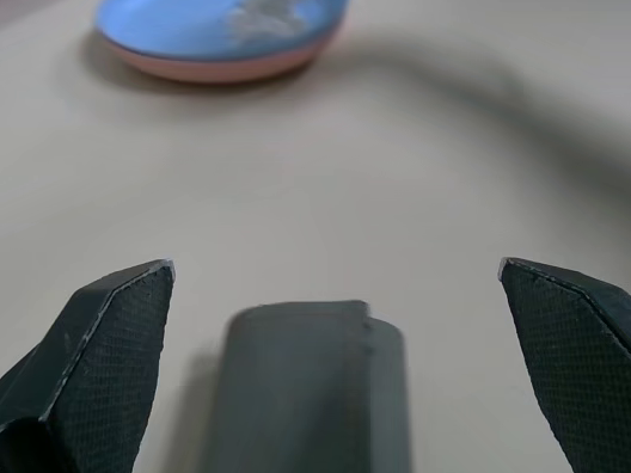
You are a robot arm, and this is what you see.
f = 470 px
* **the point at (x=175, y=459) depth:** 6.0 in.
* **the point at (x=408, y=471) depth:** 5.4 in.
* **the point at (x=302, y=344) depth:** 5.9 in.
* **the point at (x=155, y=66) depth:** 12.0 in.
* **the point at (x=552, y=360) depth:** 3.3 in.
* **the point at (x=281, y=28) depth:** 12.9 in.
